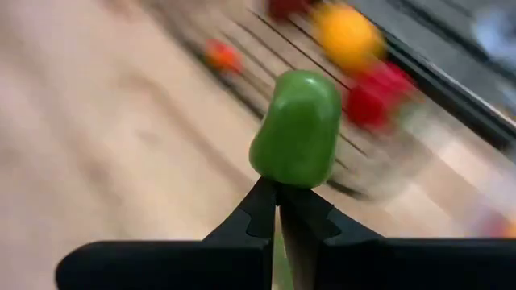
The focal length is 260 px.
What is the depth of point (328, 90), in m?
0.088
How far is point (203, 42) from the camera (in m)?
0.351
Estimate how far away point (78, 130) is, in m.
0.311
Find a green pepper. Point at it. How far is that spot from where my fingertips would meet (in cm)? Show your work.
Where the fingertips would meet: pixel (281, 187), depth ≈ 10.9 cm
Green pepper: pixel (294, 142), depth ≈ 9.0 cm
Forward = object depth - fingertip depth = 9.0 - 10.9 = -1.9 cm
Right of the fingertips ≈ 0.3 cm
Down from the fingertips ≈ -1.9 cm
Total distance = √(forward² + right² + down²) = √((-1.9)² + 0.3² + (-1.9)²) = 2.7 cm
